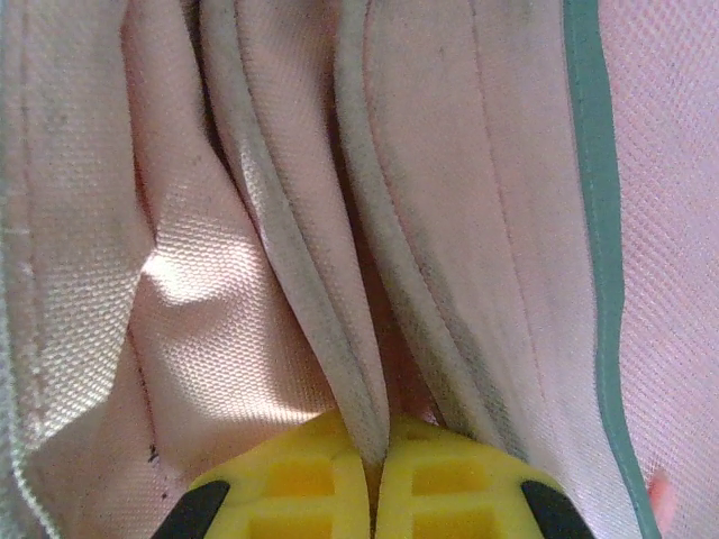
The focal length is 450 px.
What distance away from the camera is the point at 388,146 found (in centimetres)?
8.8

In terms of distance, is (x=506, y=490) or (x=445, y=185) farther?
(x=445, y=185)

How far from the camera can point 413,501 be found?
68 millimetres

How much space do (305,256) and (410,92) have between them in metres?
0.040

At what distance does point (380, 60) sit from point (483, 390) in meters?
0.070

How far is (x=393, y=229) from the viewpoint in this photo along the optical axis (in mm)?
90

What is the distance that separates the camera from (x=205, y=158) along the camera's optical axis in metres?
0.082

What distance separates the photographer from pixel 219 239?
0.085 meters

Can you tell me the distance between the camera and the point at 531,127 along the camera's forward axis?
10.1 cm

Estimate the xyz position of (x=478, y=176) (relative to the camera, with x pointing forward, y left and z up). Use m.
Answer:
(0.098, -0.027, 0.021)

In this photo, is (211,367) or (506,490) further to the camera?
(211,367)

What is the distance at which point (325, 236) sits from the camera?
83mm

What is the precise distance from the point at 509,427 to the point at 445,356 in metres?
0.023

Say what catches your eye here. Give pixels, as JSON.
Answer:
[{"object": "grey-green strip", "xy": [590, 168]}]

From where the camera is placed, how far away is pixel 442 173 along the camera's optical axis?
9.4 cm

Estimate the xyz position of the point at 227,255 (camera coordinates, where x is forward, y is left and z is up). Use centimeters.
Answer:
(8.7, 2.5, 0.3)

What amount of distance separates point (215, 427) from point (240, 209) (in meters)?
0.052
